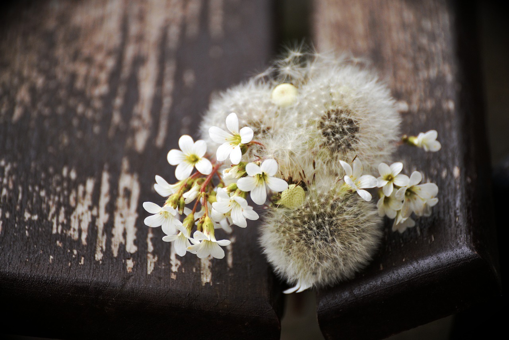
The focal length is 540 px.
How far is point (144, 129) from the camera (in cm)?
26.0
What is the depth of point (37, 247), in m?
0.213
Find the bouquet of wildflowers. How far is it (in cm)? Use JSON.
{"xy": [296, 170], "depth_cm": 20.0}
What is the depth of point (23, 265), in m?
0.206
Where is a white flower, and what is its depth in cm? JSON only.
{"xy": [261, 180], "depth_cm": 18.7}
